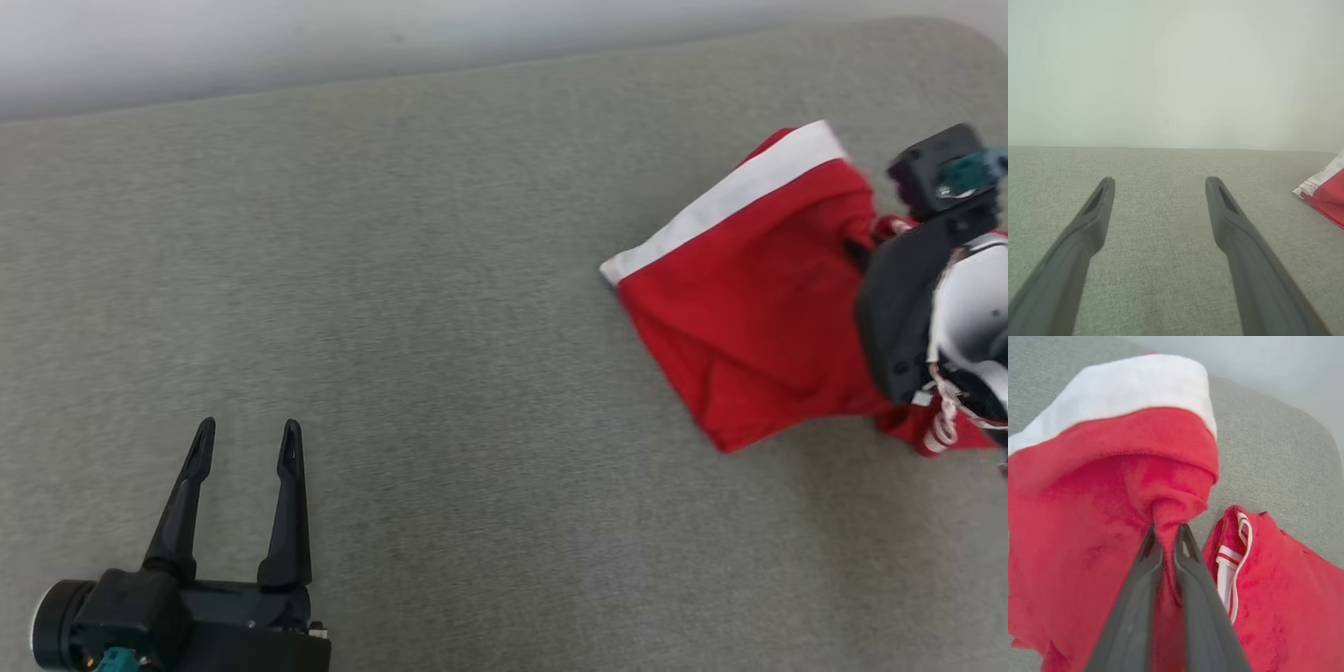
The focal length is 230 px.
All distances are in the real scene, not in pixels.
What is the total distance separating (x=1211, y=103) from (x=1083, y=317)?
539 mm

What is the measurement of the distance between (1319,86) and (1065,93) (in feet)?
2.20

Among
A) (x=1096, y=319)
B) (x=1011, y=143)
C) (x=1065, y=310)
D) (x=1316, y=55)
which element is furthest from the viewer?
(x=1316, y=55)

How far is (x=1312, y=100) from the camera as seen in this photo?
0.68 m

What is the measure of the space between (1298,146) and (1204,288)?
28.04 inches

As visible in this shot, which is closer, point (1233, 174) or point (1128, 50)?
point (1233, 174)

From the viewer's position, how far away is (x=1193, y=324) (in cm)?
14.8

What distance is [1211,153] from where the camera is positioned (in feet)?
1.38

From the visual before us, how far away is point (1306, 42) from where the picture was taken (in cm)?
58.7

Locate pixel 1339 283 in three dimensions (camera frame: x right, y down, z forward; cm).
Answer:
(14.7, 10.4, 20.5)

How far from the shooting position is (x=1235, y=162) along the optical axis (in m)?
0.39

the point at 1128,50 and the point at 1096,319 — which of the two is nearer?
the point at 1096,319

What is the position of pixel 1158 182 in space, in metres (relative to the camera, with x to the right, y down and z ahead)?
(-0.022, 0.019, 0.285)

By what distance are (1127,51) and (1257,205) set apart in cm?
39.2

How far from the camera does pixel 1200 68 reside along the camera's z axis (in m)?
0.53

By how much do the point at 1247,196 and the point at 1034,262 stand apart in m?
0.24

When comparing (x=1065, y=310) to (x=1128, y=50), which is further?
(x=1128, y=50)

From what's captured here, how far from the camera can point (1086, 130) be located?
0.51 metres

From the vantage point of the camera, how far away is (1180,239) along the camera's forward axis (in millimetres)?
207

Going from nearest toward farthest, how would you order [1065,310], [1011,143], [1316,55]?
1. [1065,310]
2. [1011,143]
3. [1316,55]

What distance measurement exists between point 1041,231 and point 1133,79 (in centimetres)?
39.9

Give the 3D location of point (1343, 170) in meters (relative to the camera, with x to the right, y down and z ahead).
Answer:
(0.206, 0.003, 0.289)

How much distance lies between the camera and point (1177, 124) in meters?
0.58
